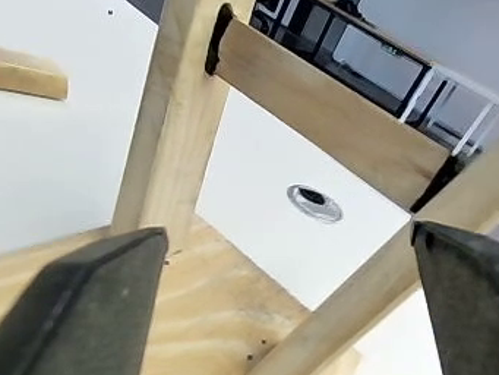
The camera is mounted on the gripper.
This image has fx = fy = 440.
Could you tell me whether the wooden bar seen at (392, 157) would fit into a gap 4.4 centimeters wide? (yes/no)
yes
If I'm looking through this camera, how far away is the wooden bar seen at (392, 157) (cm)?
about 15 centimeters
